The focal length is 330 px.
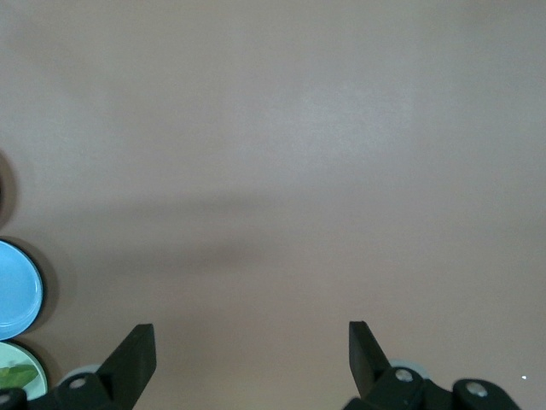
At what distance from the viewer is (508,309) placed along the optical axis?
0.630 meters

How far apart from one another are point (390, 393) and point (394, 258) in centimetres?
55.5

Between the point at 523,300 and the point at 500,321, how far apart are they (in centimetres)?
5.9

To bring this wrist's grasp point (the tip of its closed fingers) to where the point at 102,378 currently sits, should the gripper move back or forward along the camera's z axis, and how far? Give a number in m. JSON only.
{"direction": "back", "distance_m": 0.052}

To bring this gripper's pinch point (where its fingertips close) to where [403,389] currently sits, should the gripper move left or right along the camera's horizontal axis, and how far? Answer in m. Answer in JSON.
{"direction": "right", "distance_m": 0.049}

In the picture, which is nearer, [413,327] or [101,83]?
[101,83]

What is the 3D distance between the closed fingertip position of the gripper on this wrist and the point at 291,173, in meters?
0.448

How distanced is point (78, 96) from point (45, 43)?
10.1 cm

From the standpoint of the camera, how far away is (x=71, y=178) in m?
0.595

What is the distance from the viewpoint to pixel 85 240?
2.004 feet

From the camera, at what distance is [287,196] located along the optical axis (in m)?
0.599

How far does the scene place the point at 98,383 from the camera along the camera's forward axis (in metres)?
0.103

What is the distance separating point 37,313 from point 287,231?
484mm

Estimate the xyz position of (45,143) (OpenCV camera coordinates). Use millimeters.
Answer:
(-411, -113, 586)

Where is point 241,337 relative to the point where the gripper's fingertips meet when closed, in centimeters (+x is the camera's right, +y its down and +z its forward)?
(-5.5, 19.4, 47.3)

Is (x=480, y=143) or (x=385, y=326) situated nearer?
(x=480, y=143)

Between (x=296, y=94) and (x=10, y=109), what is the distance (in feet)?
1.658

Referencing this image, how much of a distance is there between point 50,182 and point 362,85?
0.585m

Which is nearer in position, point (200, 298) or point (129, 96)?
point (129, 96)

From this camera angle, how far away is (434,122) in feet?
1.905

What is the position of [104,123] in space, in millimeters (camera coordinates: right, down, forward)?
(-303, -147, 582)

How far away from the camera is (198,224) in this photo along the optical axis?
0.607 meters

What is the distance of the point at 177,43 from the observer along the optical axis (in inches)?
22.18

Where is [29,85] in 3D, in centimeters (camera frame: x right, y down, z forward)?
(-43.1, -21.1, 57.3)

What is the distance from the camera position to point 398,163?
59.1 cm
